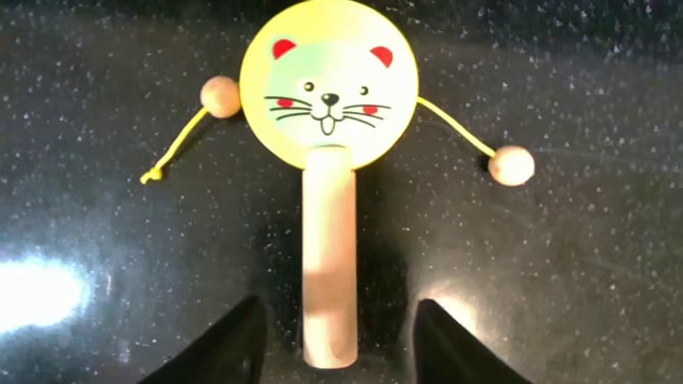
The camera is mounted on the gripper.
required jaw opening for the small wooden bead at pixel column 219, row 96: 1.0 cm
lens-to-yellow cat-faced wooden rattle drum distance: 9.7 cm
